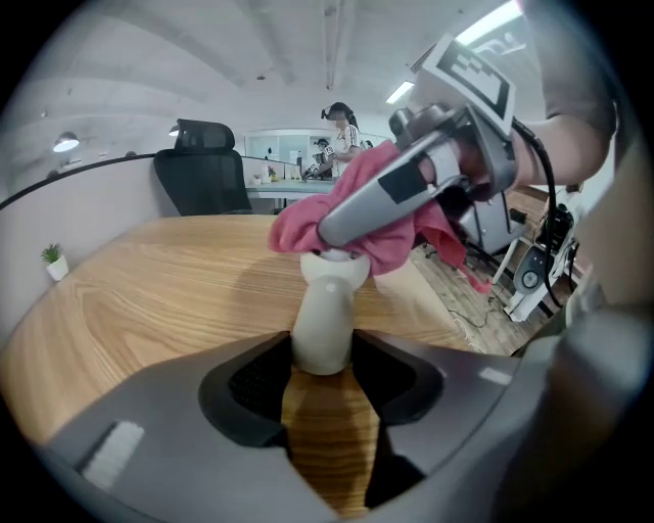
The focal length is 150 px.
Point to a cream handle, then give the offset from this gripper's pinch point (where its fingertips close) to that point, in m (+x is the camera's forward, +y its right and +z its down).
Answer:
(324,316), offset (-0.008, -0.008, -0.015)

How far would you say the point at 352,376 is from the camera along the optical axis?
0.09 meters

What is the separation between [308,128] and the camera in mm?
3585

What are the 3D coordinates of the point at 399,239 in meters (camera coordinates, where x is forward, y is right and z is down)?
(0.118, 0.061, -0.017)

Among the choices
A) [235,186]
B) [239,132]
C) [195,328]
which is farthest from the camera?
[239,132]

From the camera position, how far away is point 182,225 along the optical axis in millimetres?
324

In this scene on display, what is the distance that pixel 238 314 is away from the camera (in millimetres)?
129

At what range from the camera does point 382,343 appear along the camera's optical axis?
72mm

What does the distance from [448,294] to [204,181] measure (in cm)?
199.8

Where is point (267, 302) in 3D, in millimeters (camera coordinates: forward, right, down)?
(145, -56, 42)

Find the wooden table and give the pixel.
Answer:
[152, 297]

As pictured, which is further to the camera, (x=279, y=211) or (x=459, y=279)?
(x=459, y=279)

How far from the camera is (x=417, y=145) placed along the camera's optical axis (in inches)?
2.88

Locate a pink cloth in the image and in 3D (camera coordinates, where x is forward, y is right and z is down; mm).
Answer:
(384, 244), at (121, 50, -13)

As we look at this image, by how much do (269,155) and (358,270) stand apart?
5.39 m

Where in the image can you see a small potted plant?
[56, 262]

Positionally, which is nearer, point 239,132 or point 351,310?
point 351,310

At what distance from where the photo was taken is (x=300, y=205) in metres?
0.13

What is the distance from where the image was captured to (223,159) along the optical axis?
0.65m

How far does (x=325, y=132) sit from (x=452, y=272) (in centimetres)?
459.6

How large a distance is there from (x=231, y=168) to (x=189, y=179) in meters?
0.28
